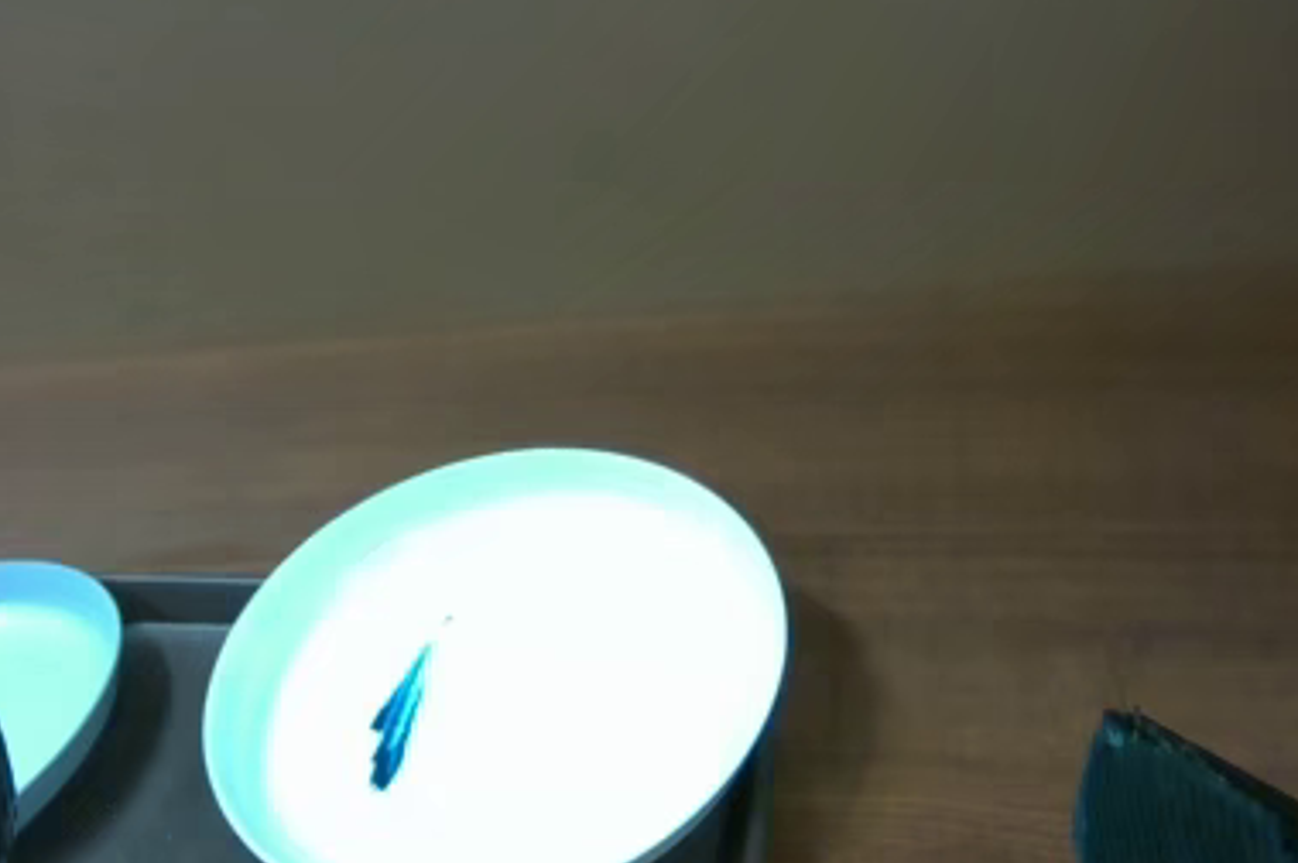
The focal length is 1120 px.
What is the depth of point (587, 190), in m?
0.608
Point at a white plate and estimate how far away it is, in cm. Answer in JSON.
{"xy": [559, 563], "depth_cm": 39.9}
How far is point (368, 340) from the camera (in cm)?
66.8
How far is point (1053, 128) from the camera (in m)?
0.547
